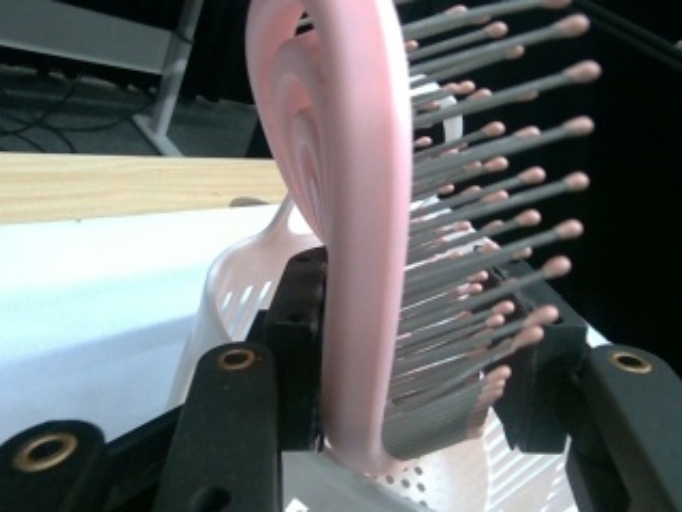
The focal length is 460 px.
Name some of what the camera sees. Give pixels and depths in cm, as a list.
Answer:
- basket (235, 289): 12.5 cm

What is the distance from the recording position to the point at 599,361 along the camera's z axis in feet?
0.23

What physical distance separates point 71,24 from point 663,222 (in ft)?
5.50

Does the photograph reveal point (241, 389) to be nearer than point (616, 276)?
Yes

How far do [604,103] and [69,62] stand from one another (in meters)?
1.79

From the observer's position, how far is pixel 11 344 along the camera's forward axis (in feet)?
0.62

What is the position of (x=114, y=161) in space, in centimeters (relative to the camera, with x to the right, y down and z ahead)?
(-17.0, -7.1, 35.4)

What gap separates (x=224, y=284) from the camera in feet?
0.39

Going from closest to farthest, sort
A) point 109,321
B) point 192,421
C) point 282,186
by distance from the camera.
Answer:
point 192,421 → point 109,321 → point 282,186

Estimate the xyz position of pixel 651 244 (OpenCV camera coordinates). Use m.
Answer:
(0.742, -0.028, 1.066)

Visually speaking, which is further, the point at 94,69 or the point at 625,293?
the point at 94,69

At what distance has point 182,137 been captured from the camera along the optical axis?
5.900 feet

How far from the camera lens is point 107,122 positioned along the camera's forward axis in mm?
1667

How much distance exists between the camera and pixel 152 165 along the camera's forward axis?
1.217 ft

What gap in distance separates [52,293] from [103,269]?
0.091 feet

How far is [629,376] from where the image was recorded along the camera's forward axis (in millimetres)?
65

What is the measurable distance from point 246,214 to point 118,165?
0.11 metres

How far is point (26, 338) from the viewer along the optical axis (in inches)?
7.58
